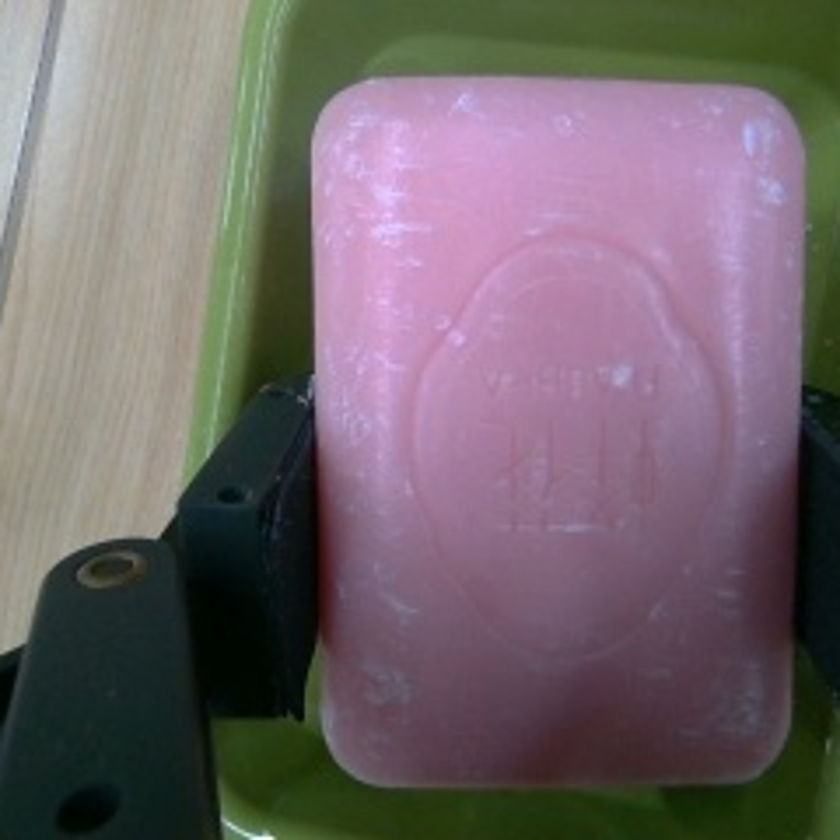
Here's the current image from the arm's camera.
Q: Does the pink soap bar fit in 3.8 inches of space side to side? (Y/N)
A: Y.
Q: At what distance from the camera does the pink soap bar appear?
A: I'd estimate 2.6 inches.
